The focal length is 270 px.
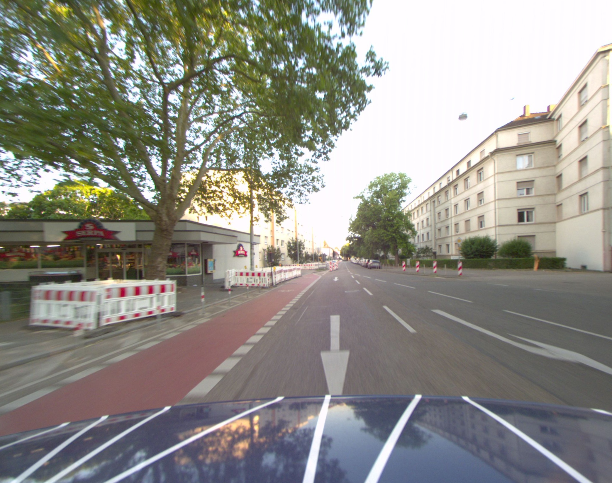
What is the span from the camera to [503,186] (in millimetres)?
28781

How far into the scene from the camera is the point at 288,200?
2075 centimetres

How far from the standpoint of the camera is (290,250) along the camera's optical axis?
5260 centimetres

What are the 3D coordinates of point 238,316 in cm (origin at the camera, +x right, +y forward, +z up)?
(-215, 880, -249)

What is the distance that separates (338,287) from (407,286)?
13.0ft

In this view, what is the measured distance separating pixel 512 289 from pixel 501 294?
5.87 ft

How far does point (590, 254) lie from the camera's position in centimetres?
1985

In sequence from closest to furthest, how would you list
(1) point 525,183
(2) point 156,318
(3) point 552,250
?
(2) point 156,318 < (3) point 552,250 < (1) point 525,183

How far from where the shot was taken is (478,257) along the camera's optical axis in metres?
26.6

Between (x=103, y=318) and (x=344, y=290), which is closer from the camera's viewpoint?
(x=103, y=318)

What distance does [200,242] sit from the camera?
1719cm

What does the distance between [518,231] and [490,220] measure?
343 cm

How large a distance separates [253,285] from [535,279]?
59.6 ft

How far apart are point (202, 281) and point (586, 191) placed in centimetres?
3153

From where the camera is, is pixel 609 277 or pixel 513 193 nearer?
pixel 609 277

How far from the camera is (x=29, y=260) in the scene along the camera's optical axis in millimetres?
17131

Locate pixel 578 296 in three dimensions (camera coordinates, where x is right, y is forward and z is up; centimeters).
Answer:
(1025, 902, -204)

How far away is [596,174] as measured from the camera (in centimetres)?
1927

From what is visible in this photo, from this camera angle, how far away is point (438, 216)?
158 ft

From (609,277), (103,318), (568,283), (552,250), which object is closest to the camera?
(103,318)

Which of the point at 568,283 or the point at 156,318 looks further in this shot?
the point at 568,283

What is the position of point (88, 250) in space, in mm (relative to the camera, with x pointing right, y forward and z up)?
(-13801, 18386, -673)

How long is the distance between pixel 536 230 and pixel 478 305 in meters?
27.2
